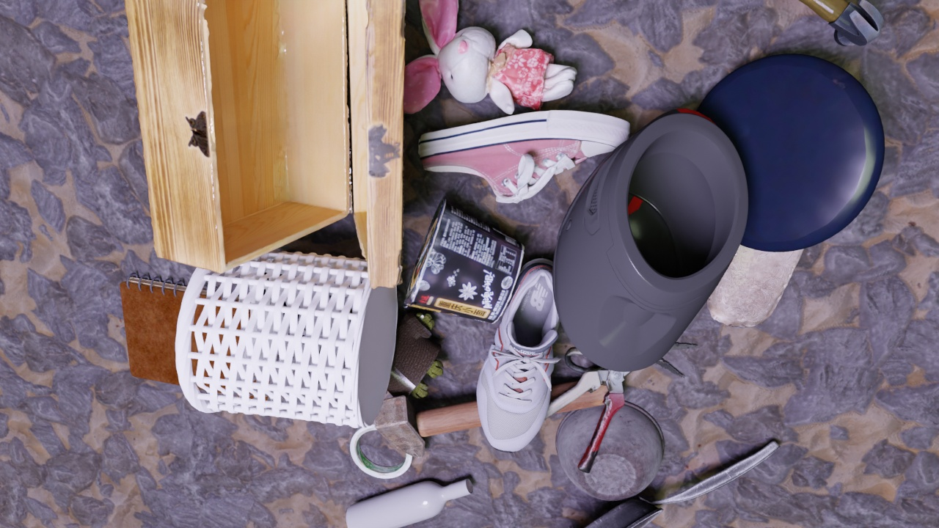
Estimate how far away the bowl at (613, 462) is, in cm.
88.9
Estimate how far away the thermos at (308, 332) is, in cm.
90.9
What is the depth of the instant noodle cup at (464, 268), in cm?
79.8
